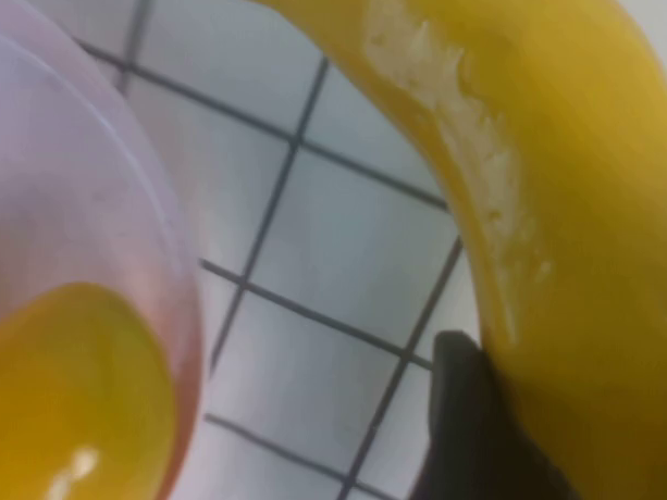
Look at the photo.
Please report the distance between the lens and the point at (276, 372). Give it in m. 0.188 m
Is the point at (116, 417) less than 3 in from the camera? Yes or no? No
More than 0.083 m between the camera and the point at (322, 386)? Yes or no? Yes
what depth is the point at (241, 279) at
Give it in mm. 186 mm
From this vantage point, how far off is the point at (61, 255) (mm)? 188 mm
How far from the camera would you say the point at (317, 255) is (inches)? 7.1 in
